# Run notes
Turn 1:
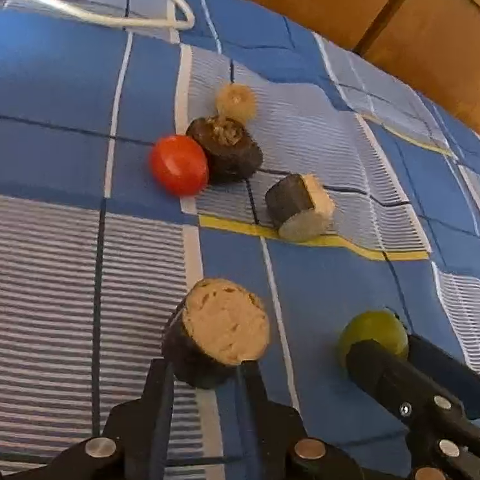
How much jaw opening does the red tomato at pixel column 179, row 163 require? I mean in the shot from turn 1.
3.2 cm

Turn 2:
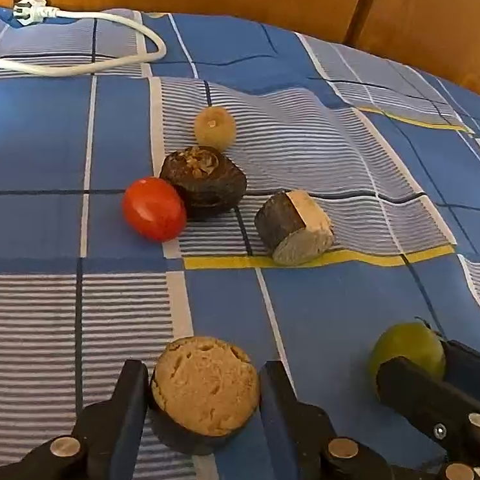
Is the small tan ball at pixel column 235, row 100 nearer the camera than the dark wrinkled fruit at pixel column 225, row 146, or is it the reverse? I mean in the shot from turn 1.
the dark wrinkled fruit

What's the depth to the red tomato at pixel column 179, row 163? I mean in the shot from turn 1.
17.9 cm

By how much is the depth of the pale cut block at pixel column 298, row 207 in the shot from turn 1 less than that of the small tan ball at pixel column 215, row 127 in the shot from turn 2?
3.2 cm

